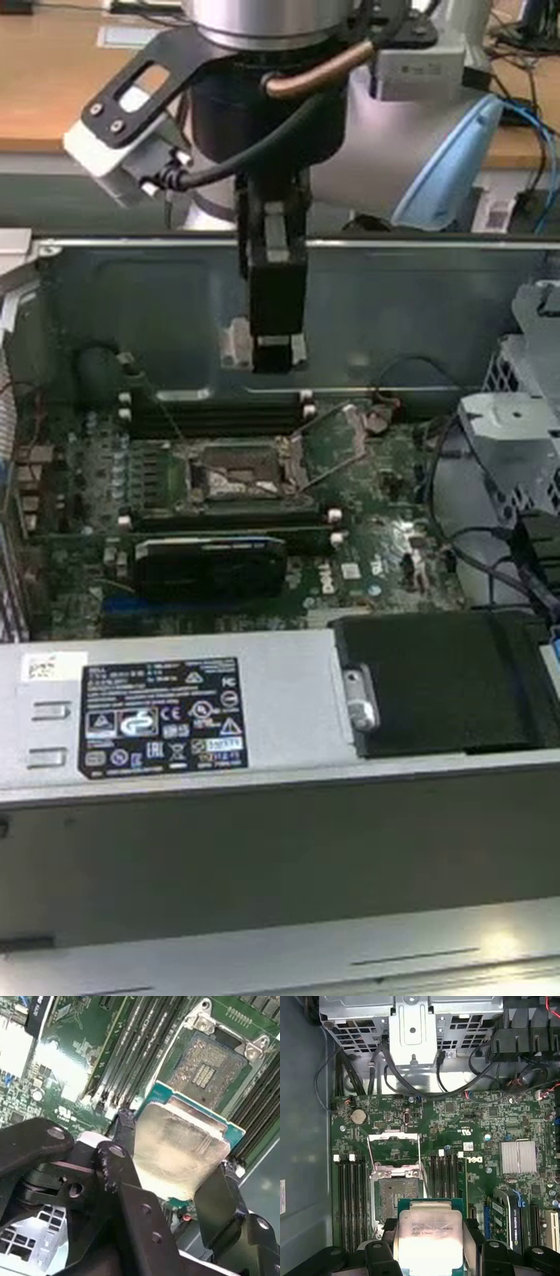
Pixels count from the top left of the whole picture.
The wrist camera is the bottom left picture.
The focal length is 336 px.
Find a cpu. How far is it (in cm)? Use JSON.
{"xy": [178, 1149], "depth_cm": 14.4}
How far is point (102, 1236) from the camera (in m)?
0.091
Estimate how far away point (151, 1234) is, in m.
0.079
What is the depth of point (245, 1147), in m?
0.322
